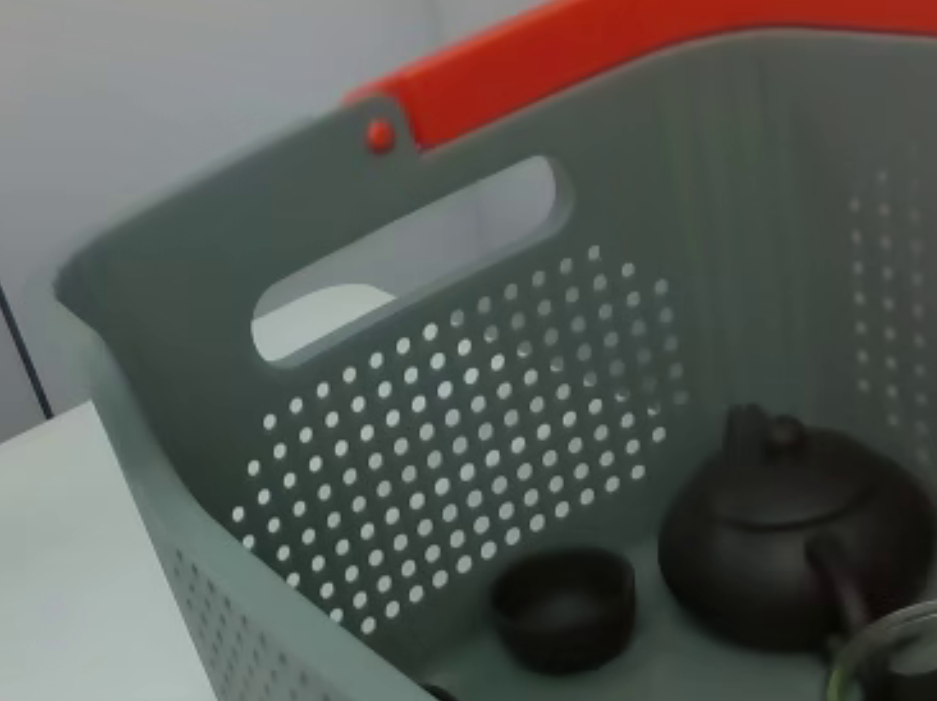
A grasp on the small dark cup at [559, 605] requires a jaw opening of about 5 centimetres.
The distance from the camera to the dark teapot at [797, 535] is 47 centimetres.
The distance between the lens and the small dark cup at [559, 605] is 51 centimetres.
